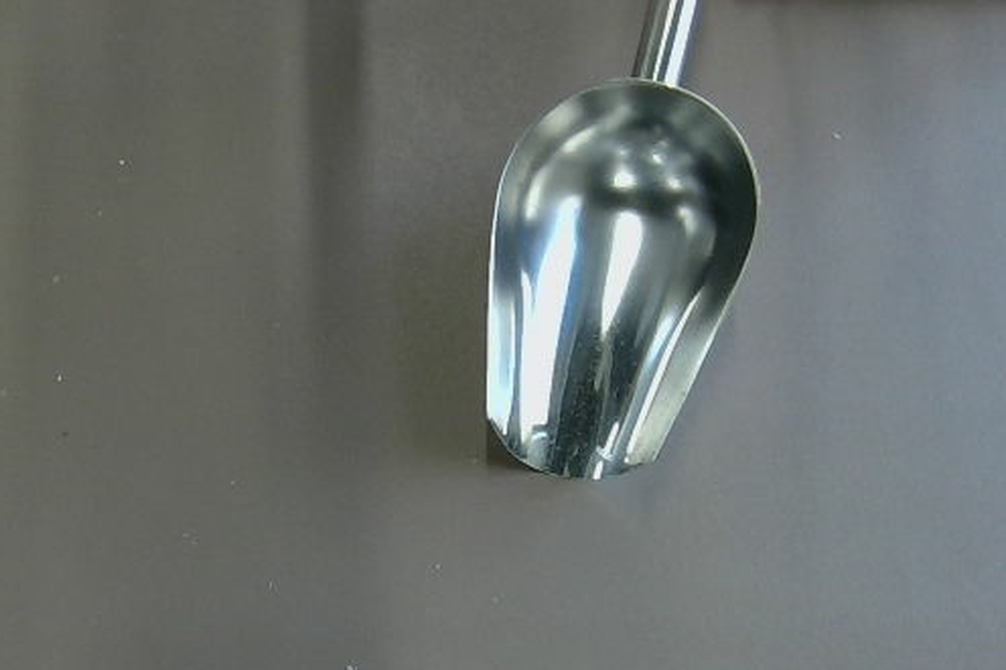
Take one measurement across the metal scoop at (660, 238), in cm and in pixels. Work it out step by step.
Actual span ≈ 9.7 cm
Opposite edges: (494, 218), (750, 250)
Span in pixels = √((750 − 494)² + (250 − 218)²) = 258 px
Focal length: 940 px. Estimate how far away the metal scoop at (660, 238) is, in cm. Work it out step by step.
Distance = focal length × actual span ÷ span in pixels = 940 × 9.7 ÷ 258 = 35.3 cm
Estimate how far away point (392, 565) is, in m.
0.38
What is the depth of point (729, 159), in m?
0.35
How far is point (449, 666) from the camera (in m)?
0.37
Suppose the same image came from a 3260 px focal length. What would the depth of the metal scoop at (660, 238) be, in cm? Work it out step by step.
Distance = focal length × actual span ÷ span in pixels = 3260 × 9.7 ÷ 258 = 122.6 cm
